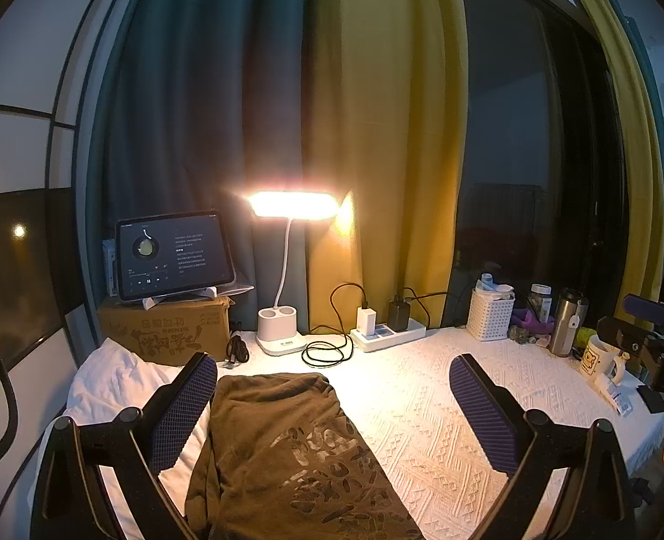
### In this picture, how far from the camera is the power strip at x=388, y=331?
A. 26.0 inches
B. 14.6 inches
A

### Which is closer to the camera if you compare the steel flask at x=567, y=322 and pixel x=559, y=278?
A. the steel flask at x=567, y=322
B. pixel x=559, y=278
A

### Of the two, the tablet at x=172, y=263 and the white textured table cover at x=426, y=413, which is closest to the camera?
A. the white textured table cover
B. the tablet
A

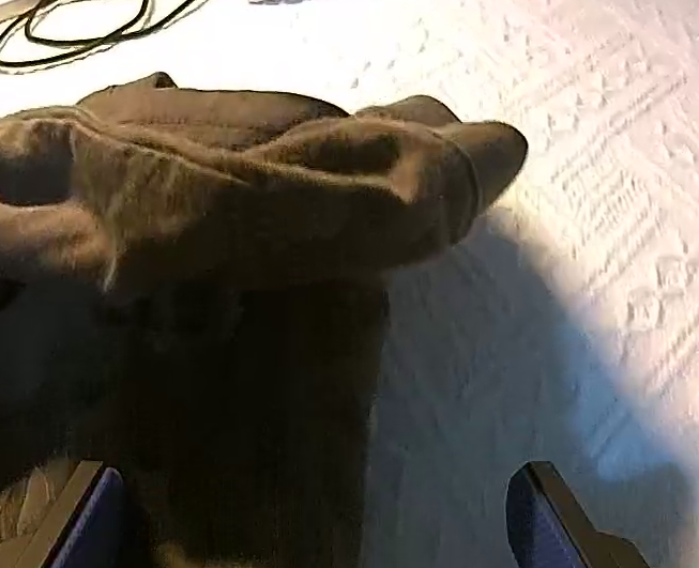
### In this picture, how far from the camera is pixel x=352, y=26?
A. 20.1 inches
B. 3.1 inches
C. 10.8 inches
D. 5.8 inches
C

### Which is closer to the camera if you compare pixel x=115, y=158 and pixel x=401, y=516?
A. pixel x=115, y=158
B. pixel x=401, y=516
A

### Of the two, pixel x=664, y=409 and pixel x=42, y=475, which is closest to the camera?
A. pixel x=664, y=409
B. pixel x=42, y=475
B

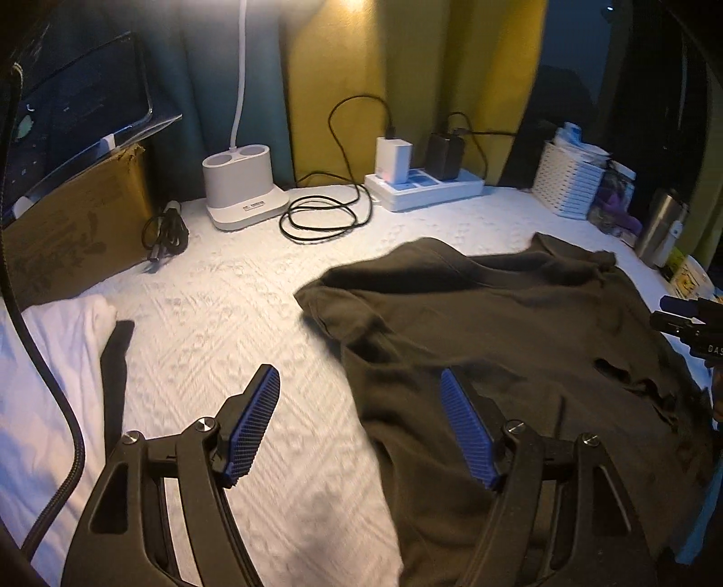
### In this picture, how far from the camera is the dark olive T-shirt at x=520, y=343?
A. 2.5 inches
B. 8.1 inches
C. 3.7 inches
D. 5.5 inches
B

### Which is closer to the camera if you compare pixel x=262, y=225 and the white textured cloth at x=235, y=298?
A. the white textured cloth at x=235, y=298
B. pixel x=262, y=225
A

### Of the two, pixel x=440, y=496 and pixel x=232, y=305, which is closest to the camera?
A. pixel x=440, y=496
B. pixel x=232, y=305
A

